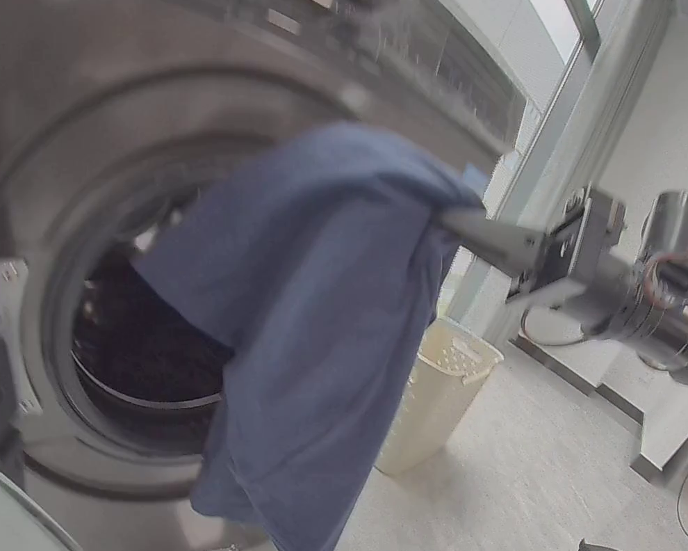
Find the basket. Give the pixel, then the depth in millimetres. <436, 386>, 731 millimeters
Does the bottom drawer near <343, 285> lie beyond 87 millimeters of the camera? I can't find the bottom drawer in this picture.
